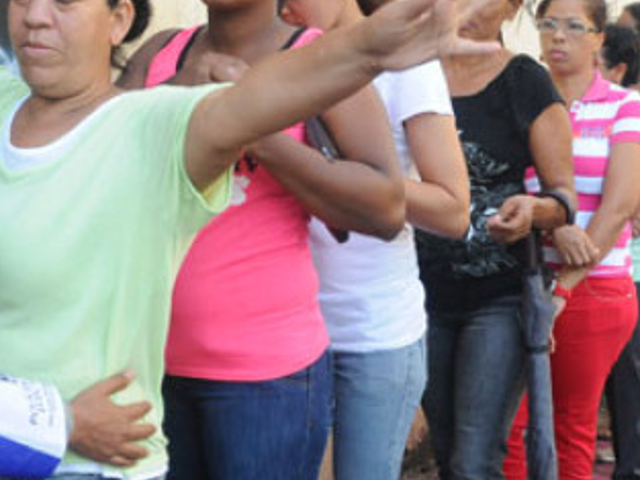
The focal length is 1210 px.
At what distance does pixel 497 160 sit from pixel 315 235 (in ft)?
2.31

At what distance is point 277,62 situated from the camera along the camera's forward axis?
174cm

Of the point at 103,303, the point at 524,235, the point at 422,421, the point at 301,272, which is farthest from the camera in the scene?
the point at 422,421

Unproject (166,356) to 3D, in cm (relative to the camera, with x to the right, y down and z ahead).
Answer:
(-30, 23, 235)

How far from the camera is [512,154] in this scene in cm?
315

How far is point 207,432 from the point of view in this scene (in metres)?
2.33

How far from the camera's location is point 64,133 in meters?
1.96

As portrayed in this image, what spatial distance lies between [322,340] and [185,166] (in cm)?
67

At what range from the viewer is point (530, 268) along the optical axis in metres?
3.11

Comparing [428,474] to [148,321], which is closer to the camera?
[148,321]

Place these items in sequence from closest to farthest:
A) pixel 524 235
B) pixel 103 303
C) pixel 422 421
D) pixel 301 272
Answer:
1. pixel 103 303
2. pixel 301 272
3. pixel 524 235
4. pixel 422 421

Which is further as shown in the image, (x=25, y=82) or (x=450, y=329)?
(x=450, y=329)

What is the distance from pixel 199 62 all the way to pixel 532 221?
3.56 feet

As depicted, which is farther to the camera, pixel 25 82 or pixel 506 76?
pixel 506 76

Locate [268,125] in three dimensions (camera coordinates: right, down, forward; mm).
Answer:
(-75, -167, 1767)

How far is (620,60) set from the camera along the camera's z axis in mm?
4628

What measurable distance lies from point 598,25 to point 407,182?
4.73 ft

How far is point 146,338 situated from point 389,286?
0.81 m

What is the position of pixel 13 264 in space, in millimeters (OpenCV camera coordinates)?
(-474, 38, 1865)

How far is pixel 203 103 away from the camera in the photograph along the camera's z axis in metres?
1.84

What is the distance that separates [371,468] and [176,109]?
1.14m

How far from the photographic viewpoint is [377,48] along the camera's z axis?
164cm

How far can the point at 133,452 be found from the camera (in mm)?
1930
